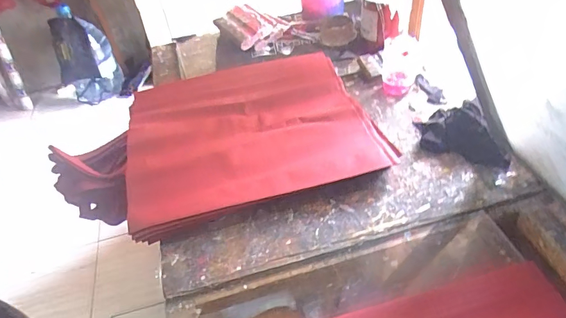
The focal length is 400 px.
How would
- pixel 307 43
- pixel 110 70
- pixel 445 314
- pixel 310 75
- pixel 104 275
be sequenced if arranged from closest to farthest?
1. pixel 445 314
2. pixel 310 75
3. pixel 307 43
4. pixel 104 275
5. pixel 110 70

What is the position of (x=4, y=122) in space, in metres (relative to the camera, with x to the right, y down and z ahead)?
(-1.324, -0.172, 1.913)

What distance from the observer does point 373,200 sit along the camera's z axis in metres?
0.643

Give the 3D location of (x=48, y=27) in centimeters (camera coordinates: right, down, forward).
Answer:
(-98.5, -55.4, 168.5)

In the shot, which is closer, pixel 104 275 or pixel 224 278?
pixel 224 278

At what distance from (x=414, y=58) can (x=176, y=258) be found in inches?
24.73

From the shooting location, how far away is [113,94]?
74.99 inches

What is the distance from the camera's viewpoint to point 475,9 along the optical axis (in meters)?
0.446

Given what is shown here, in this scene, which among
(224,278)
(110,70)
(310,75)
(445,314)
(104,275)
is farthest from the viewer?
(110,70)

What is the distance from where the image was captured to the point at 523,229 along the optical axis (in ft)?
1.976

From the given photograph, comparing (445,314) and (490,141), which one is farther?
(490,141)

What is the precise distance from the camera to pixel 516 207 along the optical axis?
620 millimetres

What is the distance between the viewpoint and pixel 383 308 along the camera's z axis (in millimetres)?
518

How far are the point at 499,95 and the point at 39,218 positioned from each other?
1980mm

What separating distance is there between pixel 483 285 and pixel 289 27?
0.745 m

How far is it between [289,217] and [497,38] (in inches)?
14.98

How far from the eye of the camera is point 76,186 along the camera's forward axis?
669 mm

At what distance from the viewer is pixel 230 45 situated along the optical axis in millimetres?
1023

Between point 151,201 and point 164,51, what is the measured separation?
1.802 ft

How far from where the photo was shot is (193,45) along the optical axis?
1.022 m

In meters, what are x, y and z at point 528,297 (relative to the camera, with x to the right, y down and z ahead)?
(0.314, 0.177, 0.506)

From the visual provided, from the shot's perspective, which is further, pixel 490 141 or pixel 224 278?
pixel 490 141

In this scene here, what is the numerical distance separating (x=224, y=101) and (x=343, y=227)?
14.18 inches
